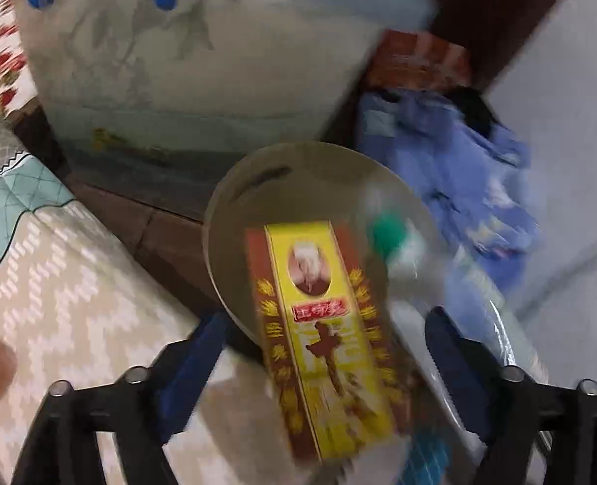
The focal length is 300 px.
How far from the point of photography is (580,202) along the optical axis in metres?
0.406

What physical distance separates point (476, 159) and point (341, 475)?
2.125 ft

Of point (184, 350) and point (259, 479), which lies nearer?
point (184, 350)

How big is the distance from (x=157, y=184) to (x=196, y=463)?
31.8 cm

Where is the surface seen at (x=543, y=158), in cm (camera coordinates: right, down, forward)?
(58.1, -20.3, 52.8)

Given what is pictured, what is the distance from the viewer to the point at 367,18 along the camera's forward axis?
0.526 feet

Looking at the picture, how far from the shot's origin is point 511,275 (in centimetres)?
51.1

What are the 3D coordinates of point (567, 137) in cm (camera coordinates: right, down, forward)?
(60.6, -24.2, 45.2)

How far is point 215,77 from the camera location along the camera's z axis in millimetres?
221

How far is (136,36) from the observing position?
18.3 cm

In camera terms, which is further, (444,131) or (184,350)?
(444,131)

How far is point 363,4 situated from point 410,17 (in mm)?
38

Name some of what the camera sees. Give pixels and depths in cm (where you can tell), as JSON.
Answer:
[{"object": "blue-handled storage tub", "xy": [196, 54], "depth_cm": 20.0}, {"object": "box", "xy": [329, 349]}, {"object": "tan bin", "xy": [236, 222], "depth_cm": 24.5}, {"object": "bed", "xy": [63, 281]}]

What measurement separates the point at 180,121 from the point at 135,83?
2.51 inches

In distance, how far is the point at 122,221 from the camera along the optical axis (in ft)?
1.119

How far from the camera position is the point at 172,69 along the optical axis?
0.705 ft

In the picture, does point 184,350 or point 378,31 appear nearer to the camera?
point 184,350

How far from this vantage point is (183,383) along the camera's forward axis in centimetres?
7.9
